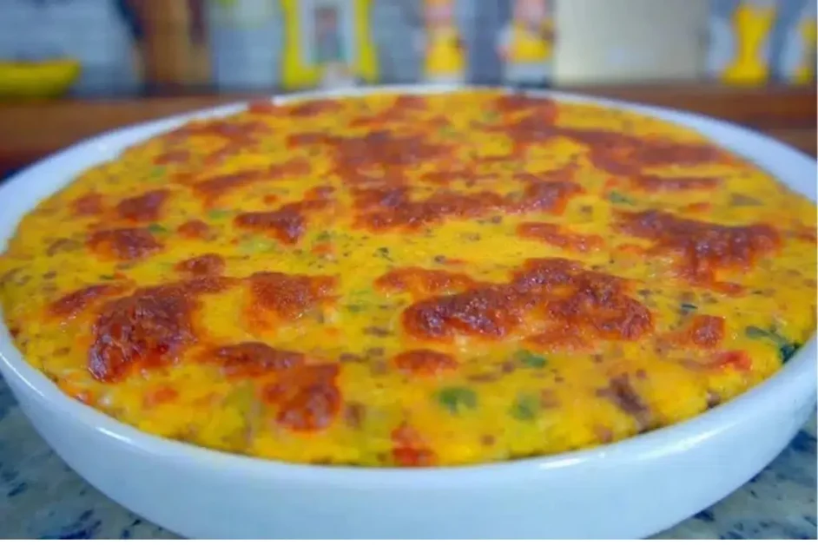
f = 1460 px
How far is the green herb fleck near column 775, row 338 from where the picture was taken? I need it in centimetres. 49cm.
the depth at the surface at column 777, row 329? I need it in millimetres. 494mm.
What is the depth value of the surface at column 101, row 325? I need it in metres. 0.50m.
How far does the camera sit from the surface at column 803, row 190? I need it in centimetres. 59cm.
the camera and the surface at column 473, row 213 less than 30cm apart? No.
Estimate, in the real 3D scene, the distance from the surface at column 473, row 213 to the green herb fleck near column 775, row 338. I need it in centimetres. 13cm.
